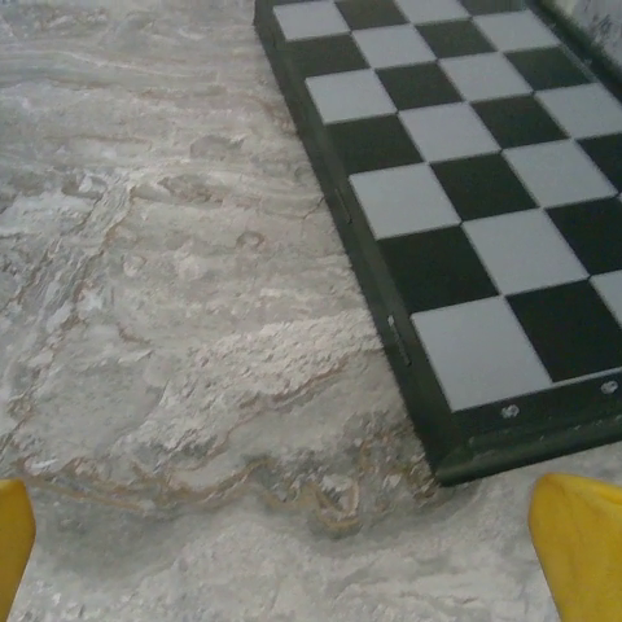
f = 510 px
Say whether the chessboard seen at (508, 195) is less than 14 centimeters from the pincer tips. No.
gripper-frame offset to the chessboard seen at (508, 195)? 10.7 centimeters right, 2.1 centimeters up, 16.5 centimeters forward.
